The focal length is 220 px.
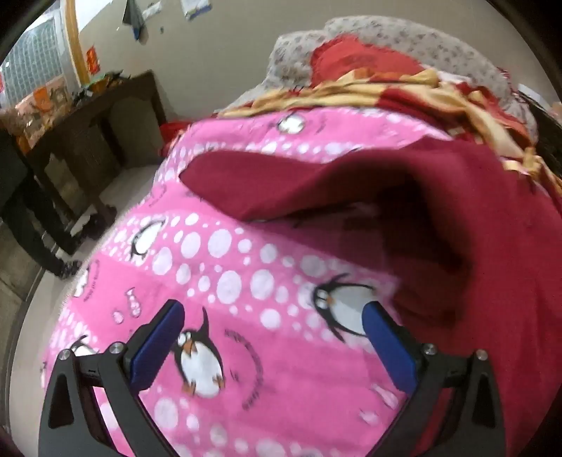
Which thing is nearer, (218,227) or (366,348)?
(366,348)

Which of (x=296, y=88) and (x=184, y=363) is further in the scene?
(x=296, y=88)

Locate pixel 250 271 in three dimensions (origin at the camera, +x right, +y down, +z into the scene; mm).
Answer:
(-15, 23, 157)

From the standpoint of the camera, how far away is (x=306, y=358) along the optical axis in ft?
0.40

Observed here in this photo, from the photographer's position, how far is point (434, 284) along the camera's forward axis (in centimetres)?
11.4

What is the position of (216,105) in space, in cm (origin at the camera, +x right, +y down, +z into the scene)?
(-35.7, -86.8, 115.6)

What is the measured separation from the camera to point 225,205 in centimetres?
18.4

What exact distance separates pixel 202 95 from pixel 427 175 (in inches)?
58.22

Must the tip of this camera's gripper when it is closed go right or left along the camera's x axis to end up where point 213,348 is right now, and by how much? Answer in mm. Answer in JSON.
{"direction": "left", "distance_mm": 39}

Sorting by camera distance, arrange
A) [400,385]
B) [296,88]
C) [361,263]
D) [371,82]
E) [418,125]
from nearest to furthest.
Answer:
[400,385] < [361,263] < [418,125] < [371,82] < [296,88]

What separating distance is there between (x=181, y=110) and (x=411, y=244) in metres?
1.63

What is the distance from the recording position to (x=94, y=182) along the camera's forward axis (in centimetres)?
147.4

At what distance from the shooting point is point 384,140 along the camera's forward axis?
0.20 meters

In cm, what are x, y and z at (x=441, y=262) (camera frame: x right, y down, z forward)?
(11.9, 1.5, 11.6)

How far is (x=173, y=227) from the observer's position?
179 mm

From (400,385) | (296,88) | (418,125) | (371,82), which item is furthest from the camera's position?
(296,88)

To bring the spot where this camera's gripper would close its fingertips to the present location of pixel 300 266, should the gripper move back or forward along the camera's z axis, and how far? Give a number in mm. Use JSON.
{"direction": "forward", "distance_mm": 28}

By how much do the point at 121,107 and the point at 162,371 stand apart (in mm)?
2002

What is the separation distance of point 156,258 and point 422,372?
19.1cm

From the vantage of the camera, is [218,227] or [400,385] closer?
[400,385]

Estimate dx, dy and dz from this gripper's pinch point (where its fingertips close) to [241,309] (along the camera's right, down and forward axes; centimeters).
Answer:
(-2.1, 1.3, 1.3)

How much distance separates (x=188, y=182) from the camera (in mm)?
207

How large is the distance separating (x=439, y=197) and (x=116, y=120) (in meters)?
2.19

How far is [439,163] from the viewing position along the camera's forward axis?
72 mm

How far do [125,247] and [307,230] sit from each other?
0.19 meters

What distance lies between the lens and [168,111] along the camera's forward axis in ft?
4.19

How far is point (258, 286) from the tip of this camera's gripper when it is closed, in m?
0.02
